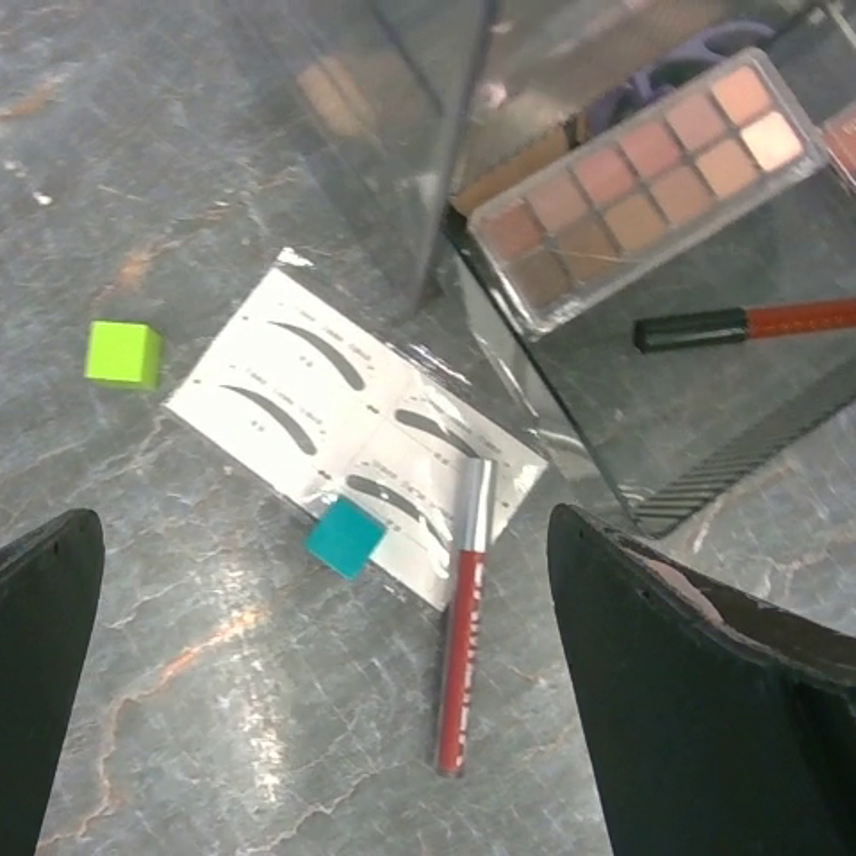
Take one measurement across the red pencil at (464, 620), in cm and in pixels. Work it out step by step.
Actual size ~ 13.1 cm
Edge pixels: (449, 774), (481, 459)
Size in pixels = sqrt((481 - 449)**2 + (774 - 459)**2) = 317 px
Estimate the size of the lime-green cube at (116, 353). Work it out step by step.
Actual size ~ 3.0 cm
Edge pixels: (88, 351), (159, 358)
Size in pixels = sqrt((159 - 88)**2 + (358 - 351)**2) = 71 px
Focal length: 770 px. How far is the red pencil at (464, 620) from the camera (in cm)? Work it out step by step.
Distance from the camera = focal length * actual size / size in pixels = 770 * 13.1 / 317 = 31.8 cm
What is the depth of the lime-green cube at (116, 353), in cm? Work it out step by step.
Distance from the camera = focal length * actual size / size in pixels = 770 * 3.0 / 71 = 32.5 cm
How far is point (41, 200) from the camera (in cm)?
36.3
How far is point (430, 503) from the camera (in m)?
0.337
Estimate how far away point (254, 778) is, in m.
0.326
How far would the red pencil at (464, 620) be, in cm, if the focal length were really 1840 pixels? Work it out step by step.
Distance from the camera = focal length * actual size / size in pixels = 1840 * 13.1 / 317 = 76.0 cm
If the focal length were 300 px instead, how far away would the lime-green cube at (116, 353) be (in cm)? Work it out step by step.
Distance from the camera = focal length * actual size / size in pixels = 300 * 3.0 / 71 = 12.7 cm
